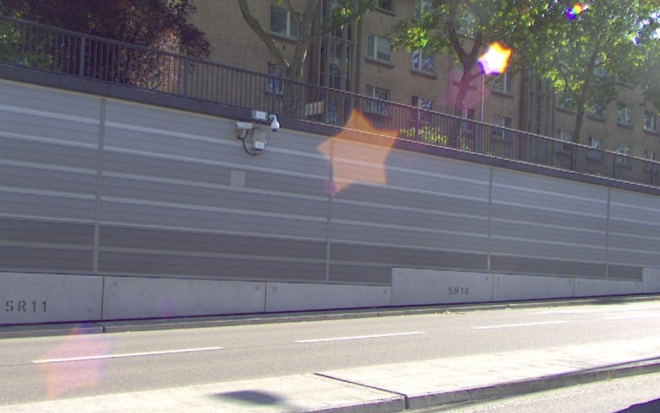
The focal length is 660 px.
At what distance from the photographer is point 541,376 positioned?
7164 millimetres

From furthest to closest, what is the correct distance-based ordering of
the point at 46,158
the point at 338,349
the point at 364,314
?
the point at 364,314 → the point at 46,158 → the point at 338,349

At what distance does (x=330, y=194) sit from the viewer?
1713cm

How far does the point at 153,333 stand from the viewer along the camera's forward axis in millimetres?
11942

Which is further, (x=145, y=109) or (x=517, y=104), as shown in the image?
(x=517, y=104)

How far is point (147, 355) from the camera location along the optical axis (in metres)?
8.96

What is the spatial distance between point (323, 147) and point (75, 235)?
22.0ft

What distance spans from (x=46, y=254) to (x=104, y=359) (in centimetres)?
487

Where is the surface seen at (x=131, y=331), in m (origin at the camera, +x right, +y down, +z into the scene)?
(-3.82, 2.29, 12.34)

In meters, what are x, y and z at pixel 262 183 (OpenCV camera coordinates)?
(-1.65, -0.53, 15.90)

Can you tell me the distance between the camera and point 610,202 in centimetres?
2464

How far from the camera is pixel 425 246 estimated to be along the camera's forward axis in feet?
62.8

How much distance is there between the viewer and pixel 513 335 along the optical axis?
1155cm

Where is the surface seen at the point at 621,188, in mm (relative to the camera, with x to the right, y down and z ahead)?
(10236, -569, 25085)

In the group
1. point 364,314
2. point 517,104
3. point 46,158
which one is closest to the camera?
point 46,158

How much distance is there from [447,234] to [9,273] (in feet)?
39.8

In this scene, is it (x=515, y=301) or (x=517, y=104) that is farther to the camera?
(x=517, y=104)

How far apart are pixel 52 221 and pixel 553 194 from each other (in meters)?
16.2

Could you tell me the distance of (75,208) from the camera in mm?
13095

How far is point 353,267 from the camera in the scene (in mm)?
17507

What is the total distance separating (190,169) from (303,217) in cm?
326

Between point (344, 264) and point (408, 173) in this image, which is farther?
point (408, 173)

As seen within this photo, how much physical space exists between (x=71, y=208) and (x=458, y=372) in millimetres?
9040
